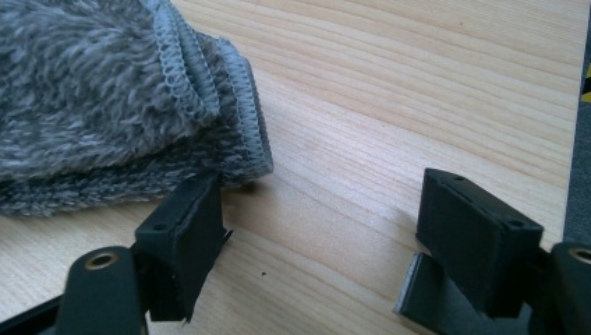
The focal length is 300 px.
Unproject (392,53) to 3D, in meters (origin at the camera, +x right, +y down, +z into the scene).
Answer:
(0.050, -0.058, 0.154)

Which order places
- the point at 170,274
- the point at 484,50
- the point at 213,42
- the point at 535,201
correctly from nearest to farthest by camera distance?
the point at 170,274 < the point at 213,42 < the point at 535,201 < the point at 484,50

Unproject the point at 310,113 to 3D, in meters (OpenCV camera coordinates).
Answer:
(0.007, -0.024, 0.136)

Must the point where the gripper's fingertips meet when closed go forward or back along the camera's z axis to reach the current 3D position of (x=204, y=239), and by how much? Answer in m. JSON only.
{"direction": "back", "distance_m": 0.036}

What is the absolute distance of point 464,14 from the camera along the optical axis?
6.64 inches

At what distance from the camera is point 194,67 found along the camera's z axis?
0.08m

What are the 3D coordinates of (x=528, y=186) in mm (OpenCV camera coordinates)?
(91, 7, 117)

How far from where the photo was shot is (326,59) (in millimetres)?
152

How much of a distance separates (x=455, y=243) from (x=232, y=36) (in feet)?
0.47

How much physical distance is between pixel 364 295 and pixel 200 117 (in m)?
0.07

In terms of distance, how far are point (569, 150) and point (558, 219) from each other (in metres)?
0.04

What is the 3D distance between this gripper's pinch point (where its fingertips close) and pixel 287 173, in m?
0.01

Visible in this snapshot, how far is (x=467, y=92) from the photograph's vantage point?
0.14m

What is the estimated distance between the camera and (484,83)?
0.14m

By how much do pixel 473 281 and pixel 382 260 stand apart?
0.04 m

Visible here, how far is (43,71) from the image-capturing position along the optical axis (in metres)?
0.09

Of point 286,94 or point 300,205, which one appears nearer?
point 300,205

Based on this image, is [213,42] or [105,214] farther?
[105,214]

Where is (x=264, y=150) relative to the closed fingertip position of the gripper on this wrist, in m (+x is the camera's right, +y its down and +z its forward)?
(-0.018, -0.012, -0.023)

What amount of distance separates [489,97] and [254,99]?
0.12 m

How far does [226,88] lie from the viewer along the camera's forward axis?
0.09 metres

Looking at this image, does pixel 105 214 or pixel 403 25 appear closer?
pixel 105 214

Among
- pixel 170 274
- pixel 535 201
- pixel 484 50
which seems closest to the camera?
pixel 170 274

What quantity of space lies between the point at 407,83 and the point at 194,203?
11.6 cm

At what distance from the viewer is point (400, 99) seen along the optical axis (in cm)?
13.9

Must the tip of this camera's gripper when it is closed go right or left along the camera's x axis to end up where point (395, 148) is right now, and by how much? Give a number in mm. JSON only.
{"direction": "right", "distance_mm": 33}

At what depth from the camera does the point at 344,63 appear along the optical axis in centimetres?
15.1
